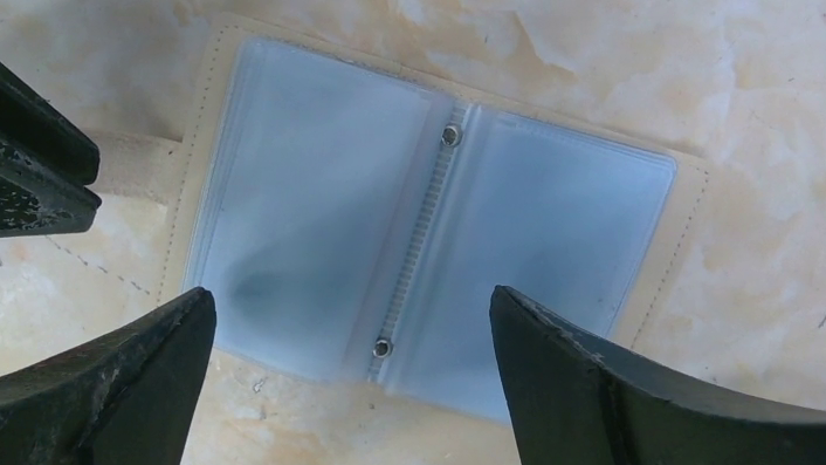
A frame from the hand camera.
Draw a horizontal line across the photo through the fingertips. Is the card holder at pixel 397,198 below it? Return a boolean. False.
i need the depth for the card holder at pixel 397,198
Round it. The card holder at pixel 397,198 lies at roughly 16 cm from the camera.
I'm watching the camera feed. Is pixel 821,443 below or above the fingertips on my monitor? Pixel 821,443 appears below the fingertips in the image.
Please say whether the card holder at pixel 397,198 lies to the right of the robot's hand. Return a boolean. True
